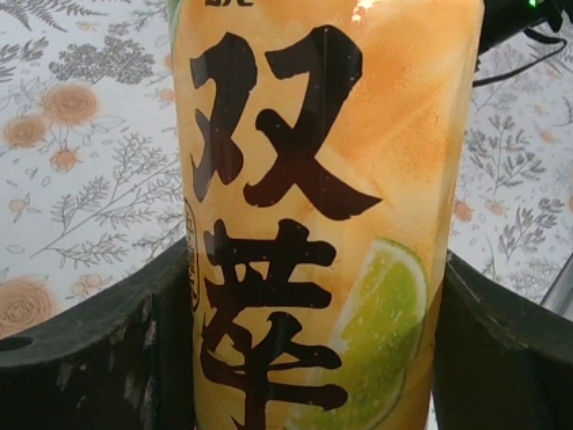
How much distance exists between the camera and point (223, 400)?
10.5cm

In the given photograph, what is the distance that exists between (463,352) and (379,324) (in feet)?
0.052

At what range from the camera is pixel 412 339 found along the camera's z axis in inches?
3.90

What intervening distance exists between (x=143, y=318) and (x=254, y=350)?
2.0cm

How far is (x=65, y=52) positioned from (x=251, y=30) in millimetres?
429

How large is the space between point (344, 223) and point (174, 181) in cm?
34.4

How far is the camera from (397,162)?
0.280ft

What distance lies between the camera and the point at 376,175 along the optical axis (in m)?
0.085

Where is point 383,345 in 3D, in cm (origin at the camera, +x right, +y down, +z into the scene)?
(1.7, 2.3, 9.6)

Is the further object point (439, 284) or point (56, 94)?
point (56, 94)

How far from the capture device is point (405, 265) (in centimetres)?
9.2

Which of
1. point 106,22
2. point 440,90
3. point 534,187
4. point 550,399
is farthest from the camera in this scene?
point 534,187

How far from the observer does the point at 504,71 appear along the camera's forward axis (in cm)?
60.4

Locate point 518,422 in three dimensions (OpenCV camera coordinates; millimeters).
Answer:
(30, 27, 70)

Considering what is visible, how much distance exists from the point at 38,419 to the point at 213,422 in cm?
5.5

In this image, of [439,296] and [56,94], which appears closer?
[439,296]

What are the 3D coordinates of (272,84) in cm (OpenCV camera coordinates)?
(-0.2, -2.0, 8.1)

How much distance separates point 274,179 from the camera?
0.280 feet

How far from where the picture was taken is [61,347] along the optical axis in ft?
0.240

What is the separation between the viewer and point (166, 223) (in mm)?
397

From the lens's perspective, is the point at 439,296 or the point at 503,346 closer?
the point at 503,346

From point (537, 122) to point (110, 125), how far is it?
17.46 inches

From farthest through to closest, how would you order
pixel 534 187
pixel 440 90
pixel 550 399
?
pixel 534 187, pixel 440 90, pixel 550 399
